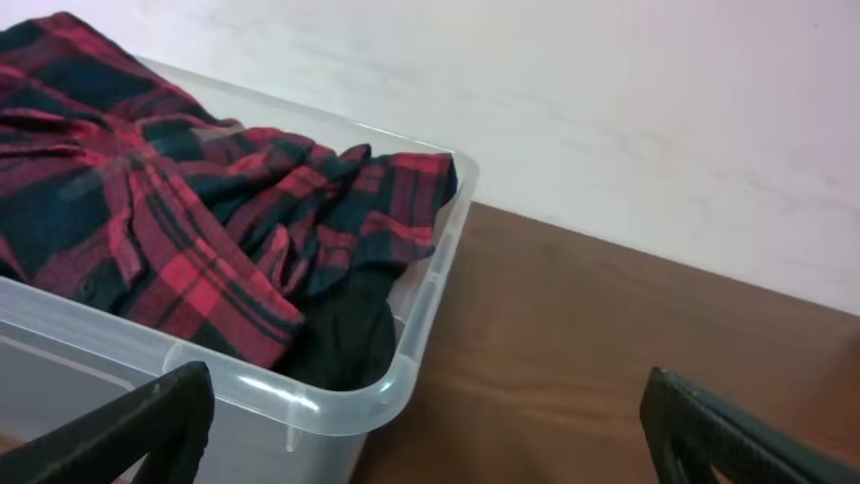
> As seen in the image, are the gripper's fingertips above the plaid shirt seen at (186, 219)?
nope
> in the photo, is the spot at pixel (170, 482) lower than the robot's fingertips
yep
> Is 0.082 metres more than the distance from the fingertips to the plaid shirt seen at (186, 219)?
nope
